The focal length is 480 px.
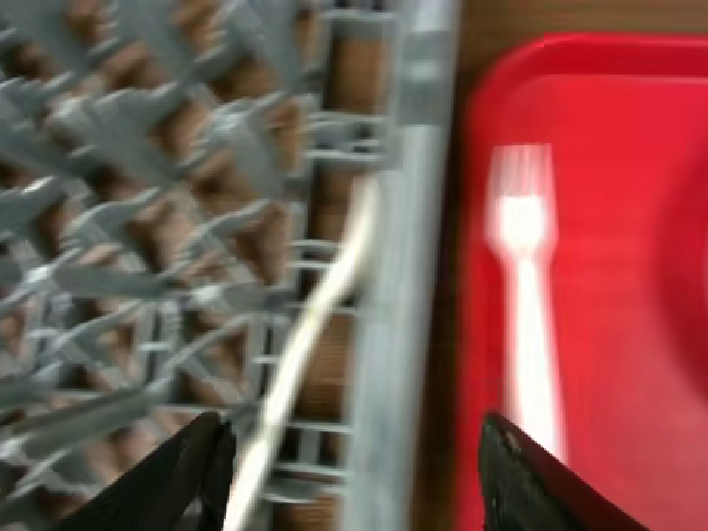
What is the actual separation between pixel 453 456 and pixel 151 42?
22.7 cm

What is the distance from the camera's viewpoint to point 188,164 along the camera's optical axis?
0.23 meters

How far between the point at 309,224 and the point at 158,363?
3.69 inches

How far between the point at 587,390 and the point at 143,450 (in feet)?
0.69

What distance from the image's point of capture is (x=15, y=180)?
0.745ft

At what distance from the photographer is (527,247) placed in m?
0.23

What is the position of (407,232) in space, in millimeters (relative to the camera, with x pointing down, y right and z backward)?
(-9, 15, -135)

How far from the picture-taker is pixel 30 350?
0.22 meters

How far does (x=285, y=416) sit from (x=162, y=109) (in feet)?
0.49

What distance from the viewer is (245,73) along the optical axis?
23.4cm

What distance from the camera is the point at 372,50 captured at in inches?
9.27

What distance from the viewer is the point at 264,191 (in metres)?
0.21

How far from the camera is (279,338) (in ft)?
0.71

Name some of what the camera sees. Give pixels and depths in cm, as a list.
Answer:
- pale slim utensil (311, 325): 21.2 cm
- white fork (525, 295): 22.2 cm

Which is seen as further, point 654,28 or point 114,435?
point 654,28

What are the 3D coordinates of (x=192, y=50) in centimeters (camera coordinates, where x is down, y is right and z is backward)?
(-9.8, -7.3, -21.7)
